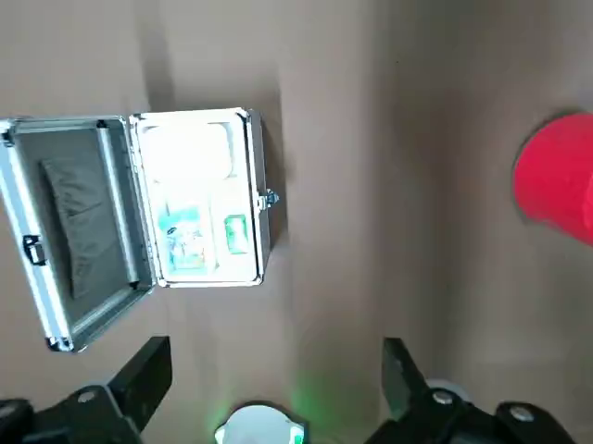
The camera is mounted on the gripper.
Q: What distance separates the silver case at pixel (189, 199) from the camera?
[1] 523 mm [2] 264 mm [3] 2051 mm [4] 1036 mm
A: [1]
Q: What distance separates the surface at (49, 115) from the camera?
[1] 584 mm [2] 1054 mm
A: [1]
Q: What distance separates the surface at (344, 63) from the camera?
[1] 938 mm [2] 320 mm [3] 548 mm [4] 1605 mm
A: [3]
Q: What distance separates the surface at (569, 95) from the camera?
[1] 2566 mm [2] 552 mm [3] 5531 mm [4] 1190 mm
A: [2]
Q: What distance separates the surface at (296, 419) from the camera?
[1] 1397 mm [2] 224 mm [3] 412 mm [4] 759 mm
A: [4]
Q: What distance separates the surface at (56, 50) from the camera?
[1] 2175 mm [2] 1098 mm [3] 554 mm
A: [3]
